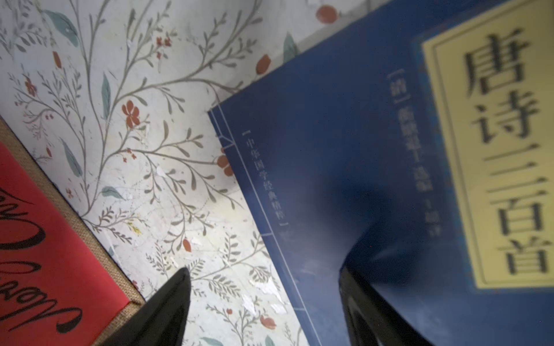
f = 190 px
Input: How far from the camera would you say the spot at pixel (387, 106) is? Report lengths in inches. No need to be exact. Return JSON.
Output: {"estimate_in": 3}
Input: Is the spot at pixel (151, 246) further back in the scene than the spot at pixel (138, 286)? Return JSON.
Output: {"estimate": false}
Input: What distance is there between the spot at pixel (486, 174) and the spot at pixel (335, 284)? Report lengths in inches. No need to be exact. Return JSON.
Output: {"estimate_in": 3}
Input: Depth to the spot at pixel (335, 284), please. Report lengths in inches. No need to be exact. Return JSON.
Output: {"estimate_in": 4}
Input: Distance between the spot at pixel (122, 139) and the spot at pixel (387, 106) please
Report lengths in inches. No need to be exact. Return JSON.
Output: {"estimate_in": 6}
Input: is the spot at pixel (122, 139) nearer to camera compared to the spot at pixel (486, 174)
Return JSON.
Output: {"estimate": false}
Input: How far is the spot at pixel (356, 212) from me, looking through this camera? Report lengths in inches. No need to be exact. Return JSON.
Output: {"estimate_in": 4}
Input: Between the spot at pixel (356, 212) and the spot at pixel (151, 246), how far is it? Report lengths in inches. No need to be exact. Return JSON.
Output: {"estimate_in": 6}
